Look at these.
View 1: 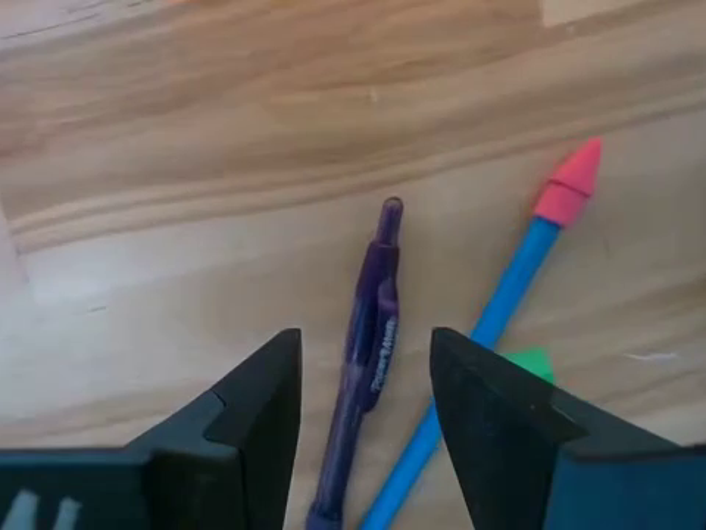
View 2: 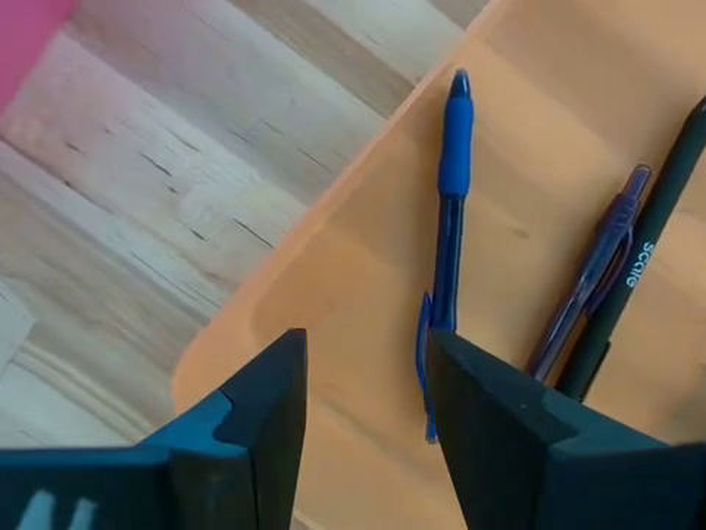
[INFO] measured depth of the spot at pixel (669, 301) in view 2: 204mm
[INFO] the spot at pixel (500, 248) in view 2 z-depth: 195mm
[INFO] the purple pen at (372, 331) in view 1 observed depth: 142mm
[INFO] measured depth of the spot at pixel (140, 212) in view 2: 180mm
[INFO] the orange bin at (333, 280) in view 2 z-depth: 190mm
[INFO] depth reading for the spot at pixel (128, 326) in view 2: 185mm
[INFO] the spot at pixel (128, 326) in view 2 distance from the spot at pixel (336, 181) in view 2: 100mm
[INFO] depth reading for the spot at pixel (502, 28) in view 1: 134mm
